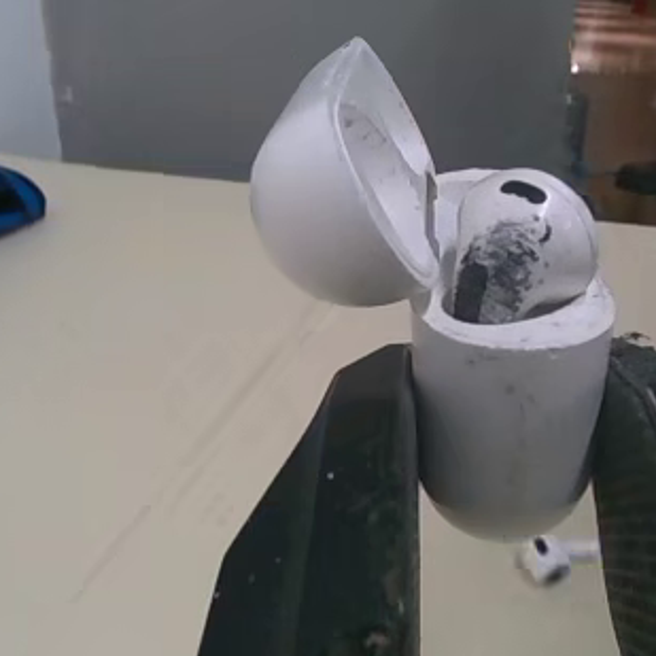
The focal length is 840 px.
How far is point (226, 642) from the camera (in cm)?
6.0
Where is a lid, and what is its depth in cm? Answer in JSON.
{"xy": [342, 175], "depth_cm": 7.4}
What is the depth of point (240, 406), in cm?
37.7
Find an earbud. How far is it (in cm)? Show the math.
Pixel: (527, 228)
Endpoints: (458, 243), (598, 254)
Size in the image = √((598 − 458)² + (254 − 243)²) = 140 px
Actual size ≈ 1.4 cm
Depth = focal length × actual size / size in the image = 840 × 1.4 / 140 = 8.4 cm
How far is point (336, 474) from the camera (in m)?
0.070
